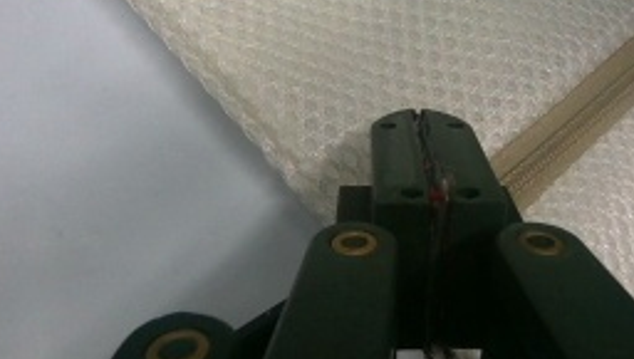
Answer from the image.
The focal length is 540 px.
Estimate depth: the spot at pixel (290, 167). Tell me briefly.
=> The spot at pixel (290, 167) sits about 0.115 meters away.
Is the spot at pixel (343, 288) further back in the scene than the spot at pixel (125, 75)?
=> No
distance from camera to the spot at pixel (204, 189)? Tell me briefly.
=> Somewhere near 0.116 meters.
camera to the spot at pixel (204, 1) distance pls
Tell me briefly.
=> Around 0.125 meters.
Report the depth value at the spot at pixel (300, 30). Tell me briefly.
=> Somewhere near 0.125 meters.
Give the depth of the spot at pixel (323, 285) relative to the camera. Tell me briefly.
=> It's roughly 0.064 meters from the lens.
